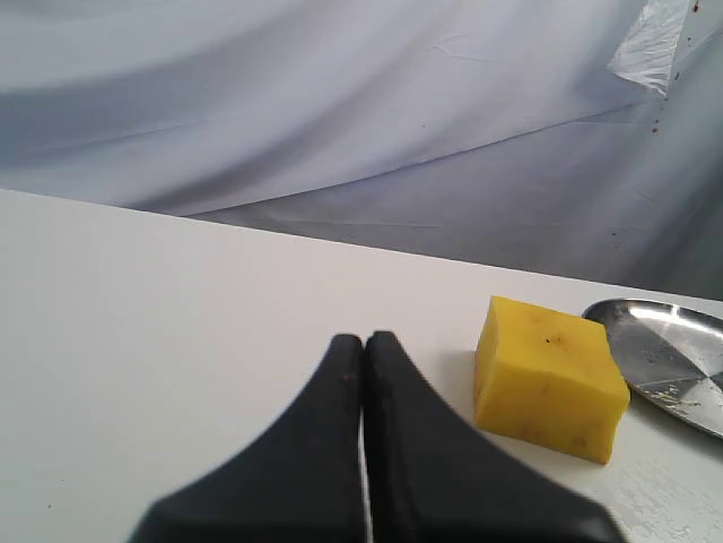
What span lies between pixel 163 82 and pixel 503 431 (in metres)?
0.907

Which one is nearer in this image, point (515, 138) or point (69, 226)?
point (69, 226)

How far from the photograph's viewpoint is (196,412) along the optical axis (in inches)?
15.84

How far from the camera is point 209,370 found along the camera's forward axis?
0.446 m

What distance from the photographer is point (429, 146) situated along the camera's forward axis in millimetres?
1204

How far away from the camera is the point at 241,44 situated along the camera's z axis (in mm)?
1049

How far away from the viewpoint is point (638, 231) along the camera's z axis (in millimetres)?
1367

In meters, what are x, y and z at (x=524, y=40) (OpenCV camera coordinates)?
(0.336, -0.419, 1.139)

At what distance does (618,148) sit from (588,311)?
774 mm

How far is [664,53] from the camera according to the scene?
3.900ft

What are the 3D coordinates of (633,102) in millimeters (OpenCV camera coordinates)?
(599, -315, 1228)

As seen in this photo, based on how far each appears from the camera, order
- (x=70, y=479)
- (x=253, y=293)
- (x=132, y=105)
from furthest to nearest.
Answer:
(x=132, y=105)
(x=253, y=293)
(x=70, y=479)

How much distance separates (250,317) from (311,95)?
0.692 meters

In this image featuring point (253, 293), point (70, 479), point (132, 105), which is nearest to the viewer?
point (70, 479)

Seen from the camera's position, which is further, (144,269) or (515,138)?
(515,138)

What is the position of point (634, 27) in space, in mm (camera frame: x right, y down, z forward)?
(567, -450, 1158)

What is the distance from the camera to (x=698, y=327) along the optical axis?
2.124ft

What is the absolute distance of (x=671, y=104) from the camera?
1239mm

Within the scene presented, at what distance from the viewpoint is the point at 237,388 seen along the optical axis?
0.432m

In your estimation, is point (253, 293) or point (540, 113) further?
point (540, 113)

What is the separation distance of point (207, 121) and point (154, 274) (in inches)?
23.74

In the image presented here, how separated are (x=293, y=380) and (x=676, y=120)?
46.23 inches

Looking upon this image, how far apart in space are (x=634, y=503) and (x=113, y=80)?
103.9 centimetres
